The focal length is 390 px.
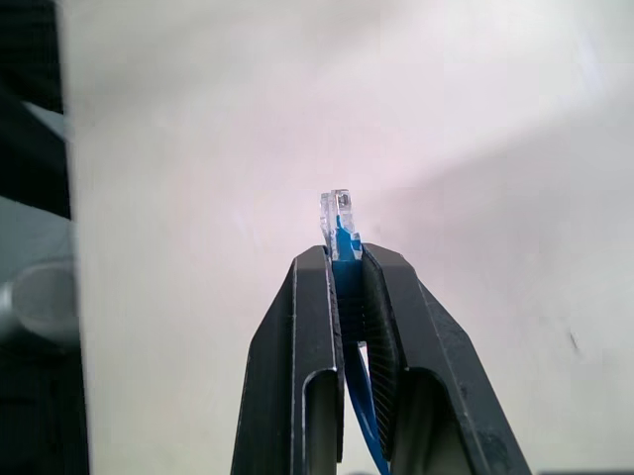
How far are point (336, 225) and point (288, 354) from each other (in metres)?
0.041

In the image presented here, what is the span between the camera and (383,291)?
0.073 metres

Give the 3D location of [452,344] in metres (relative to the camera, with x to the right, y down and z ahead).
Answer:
(0.023, 0.018, 0.064)

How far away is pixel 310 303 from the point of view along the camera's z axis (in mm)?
70

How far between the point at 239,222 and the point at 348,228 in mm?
107

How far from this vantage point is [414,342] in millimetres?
62

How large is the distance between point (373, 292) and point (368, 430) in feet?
0.113

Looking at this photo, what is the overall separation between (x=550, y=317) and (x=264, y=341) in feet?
0.427

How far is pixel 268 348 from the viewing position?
0.064 metres

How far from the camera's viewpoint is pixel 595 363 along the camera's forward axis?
13.9cm

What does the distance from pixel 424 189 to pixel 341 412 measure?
143 millimetres

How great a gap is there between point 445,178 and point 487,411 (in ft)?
0.474

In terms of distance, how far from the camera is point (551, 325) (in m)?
0.148

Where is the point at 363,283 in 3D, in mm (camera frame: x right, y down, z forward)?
(11, 10, 87)

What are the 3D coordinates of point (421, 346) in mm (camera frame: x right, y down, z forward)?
(17, 17, 62)

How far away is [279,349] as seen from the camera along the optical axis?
63mm

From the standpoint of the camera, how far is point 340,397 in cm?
6.0

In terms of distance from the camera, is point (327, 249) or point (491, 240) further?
point (491, 240)

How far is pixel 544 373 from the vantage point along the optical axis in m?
0.141
